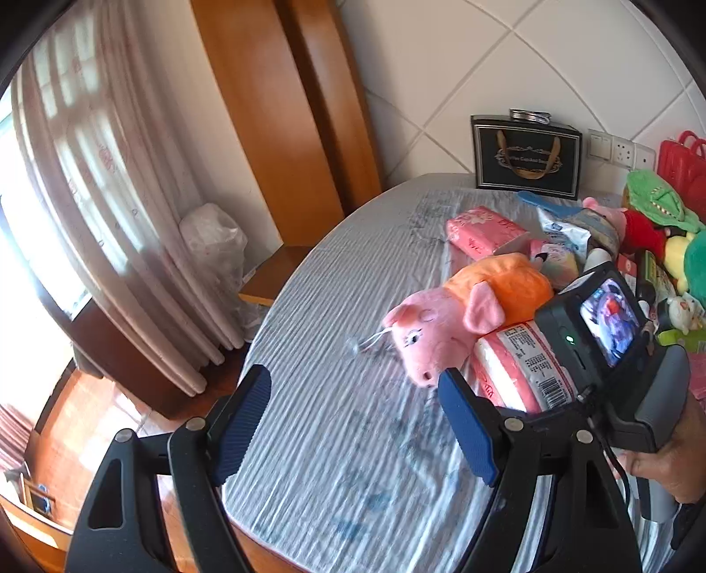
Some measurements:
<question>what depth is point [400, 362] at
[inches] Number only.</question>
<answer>12.9</answer>
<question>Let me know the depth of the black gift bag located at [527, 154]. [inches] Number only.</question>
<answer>17.8</answer>
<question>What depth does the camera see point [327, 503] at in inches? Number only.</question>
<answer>8.7</answer>
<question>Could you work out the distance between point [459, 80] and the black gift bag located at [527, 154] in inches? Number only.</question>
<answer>10.3</answer>
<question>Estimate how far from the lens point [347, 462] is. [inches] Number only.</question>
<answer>9.9</answer>
